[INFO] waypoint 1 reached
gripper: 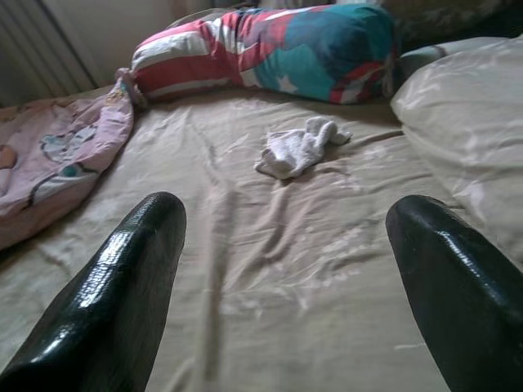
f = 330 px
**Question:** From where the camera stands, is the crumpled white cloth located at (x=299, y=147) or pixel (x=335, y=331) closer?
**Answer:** pixel (x=335, y=331)

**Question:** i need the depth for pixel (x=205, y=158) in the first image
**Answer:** 72.9 cm

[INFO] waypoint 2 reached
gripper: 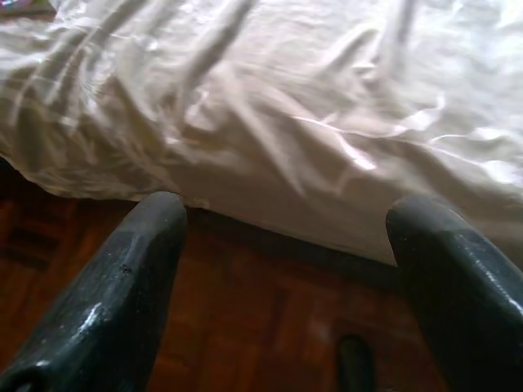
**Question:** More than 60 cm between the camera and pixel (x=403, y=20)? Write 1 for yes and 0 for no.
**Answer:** 0

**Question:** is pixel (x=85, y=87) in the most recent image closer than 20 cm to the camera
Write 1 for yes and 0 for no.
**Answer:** 0

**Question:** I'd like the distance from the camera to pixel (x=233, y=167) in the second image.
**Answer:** 34.8 cm

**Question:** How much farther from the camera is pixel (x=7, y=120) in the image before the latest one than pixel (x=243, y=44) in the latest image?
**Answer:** 86.6 cm

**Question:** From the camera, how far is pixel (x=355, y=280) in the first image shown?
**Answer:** 40.1 cm

